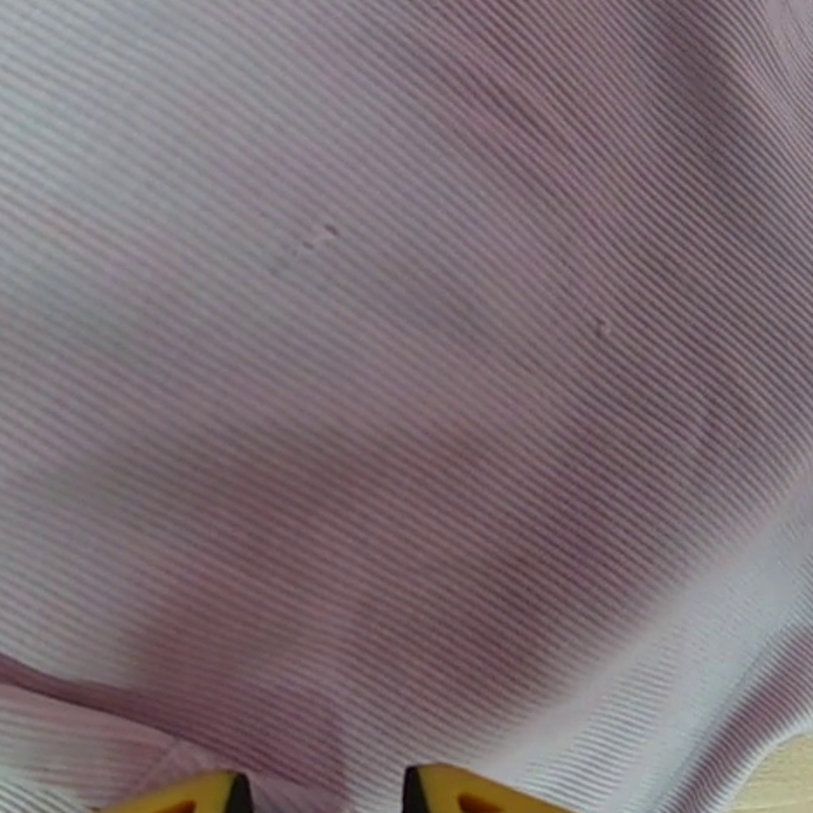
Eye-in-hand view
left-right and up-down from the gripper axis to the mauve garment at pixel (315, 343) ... left 0.3cm, up 5.3cm
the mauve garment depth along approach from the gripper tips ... 2.9cm
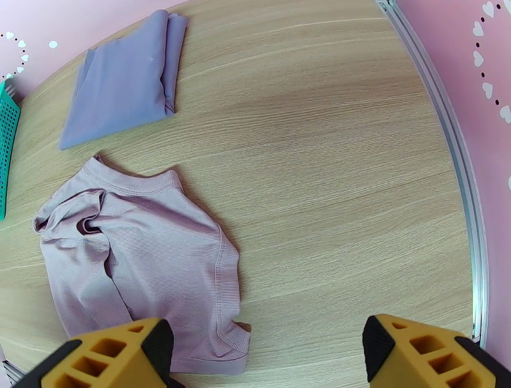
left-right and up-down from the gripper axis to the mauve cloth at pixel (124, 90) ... left 20.0cm, up 7.9cm
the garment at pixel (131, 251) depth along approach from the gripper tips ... 19.1cm
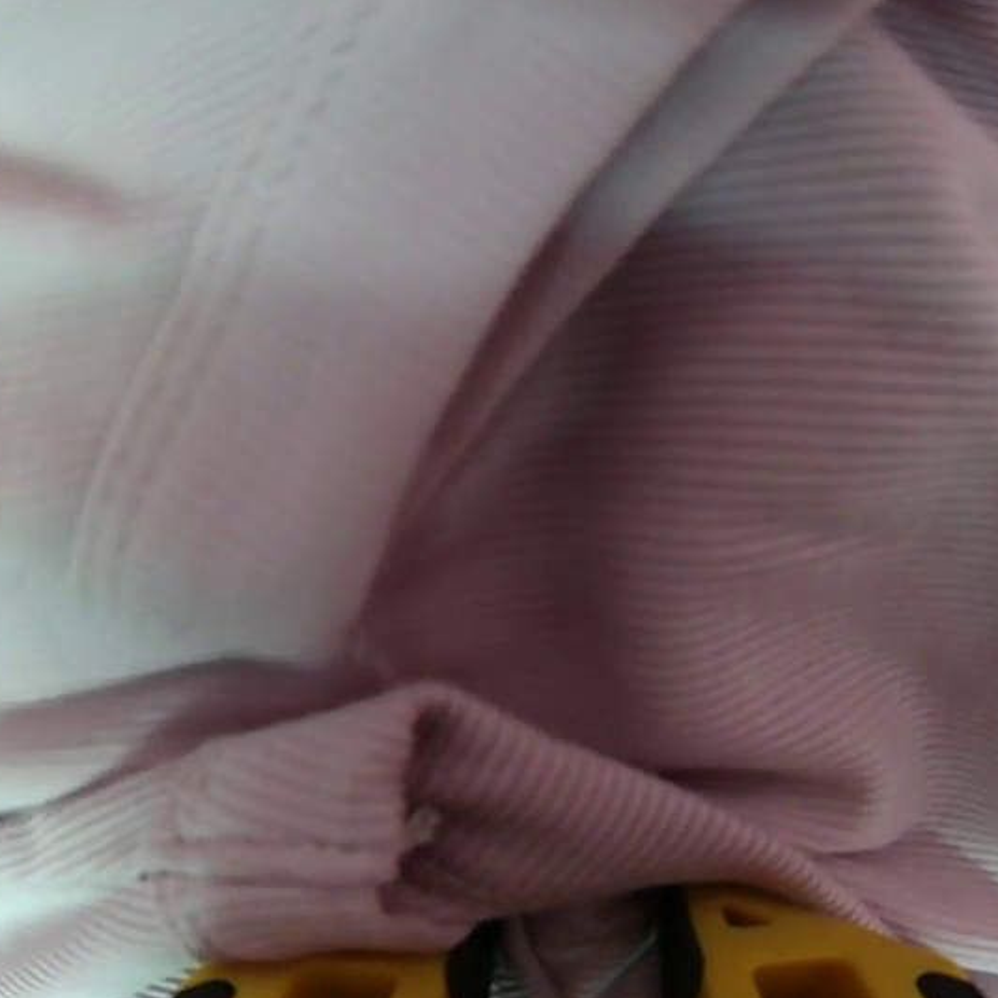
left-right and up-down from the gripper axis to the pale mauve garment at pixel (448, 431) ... left 1.4cm, up 5.7cm
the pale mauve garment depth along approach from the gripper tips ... 1.5cm
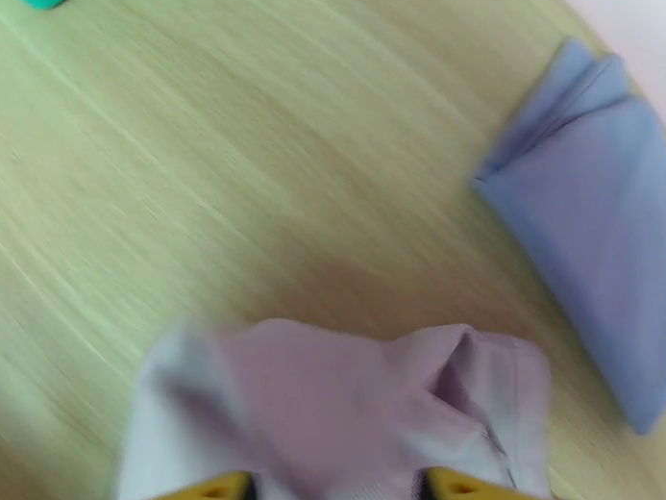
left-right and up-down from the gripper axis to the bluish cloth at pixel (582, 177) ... right 14.1cm, up 5.4cm
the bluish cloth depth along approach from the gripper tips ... 14.2cm
